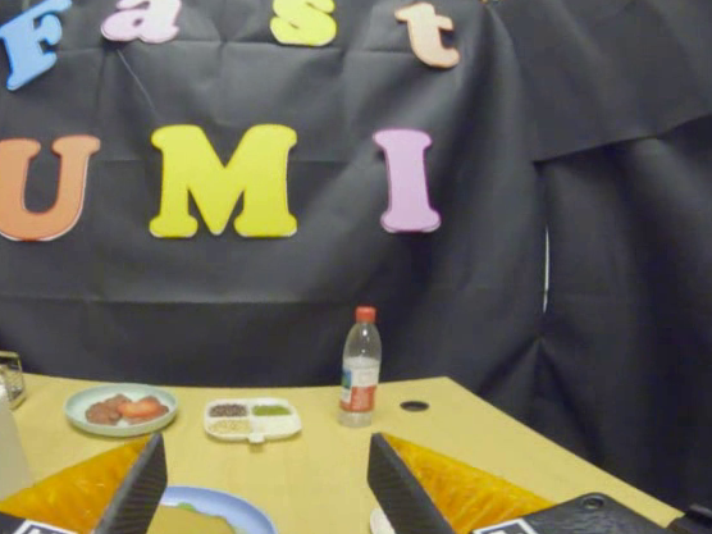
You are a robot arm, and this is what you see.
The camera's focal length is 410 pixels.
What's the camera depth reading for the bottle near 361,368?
Approximately 0.648 m
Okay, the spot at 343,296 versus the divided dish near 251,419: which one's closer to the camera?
The divided dish near 251,419
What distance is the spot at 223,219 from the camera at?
Approximately 0.940 m
